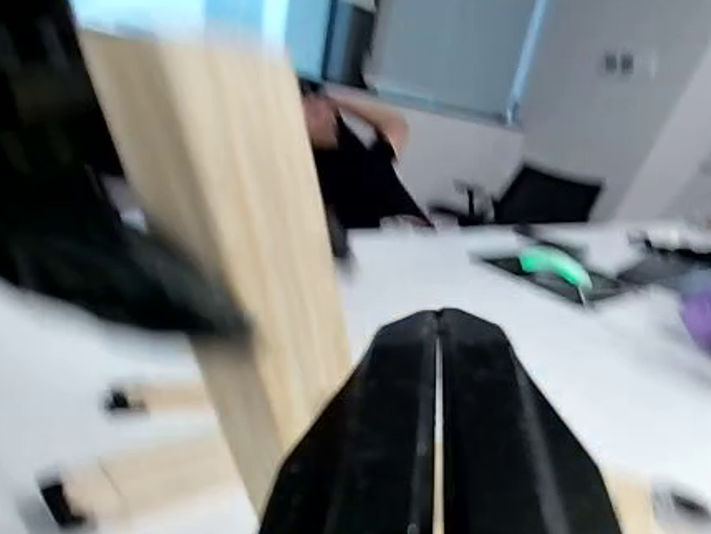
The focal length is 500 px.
1. What's the distance to the held leg at (234, 218) from the camera position?
The camera is separated from the held leg at (234, 218) by 4.6in.
2. Camera distance of the spot at pixel (536, 412)?
The camera sees the spot at pixel (536, 412) at a depth of 2.5in.
3. Of the two, the spot at pixel (183, 203) and the spot at pixel (65, 514), which one is farther back?
As for the spot at pixel (183, 203) and the spot at pixel (65, 514), the farther away is the spot at pixel (65, 514).
4. how far away is the spot at pixel (595, 287) from the camera in this shot
In camera coordinates, the spot at pixel (595, 287) has a depth of 25.3in.
